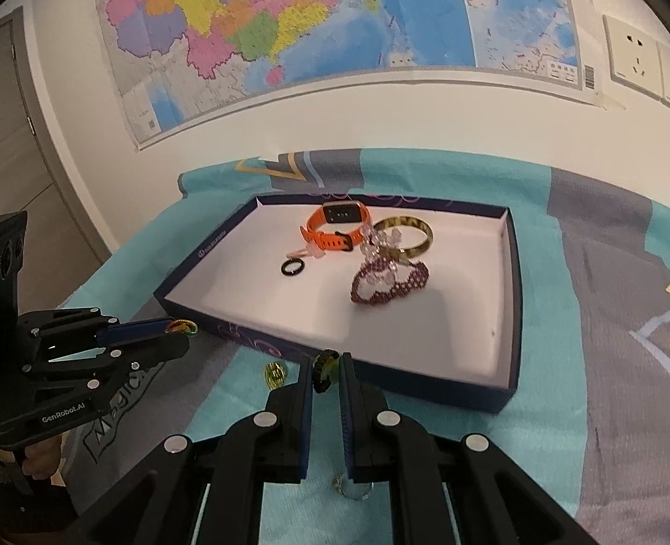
The surface at column 245, row 161 lies at roughly 18.5 inches from the camera.
The gold pendant at column 275, row 374 lies at roughly 7.2 inches from the camera.
The surface at column 196, row 223 lies at roughly 16.6 inches from the camera.
The surface at column 159, row 438 lies at roughly 6.1 inches from the camera.
The surface at column 337, row 318 lies at roughly 8.4 inches from the camera.
The surface at column 431, row 218 lies at roughly 10.8 inches from the camera.
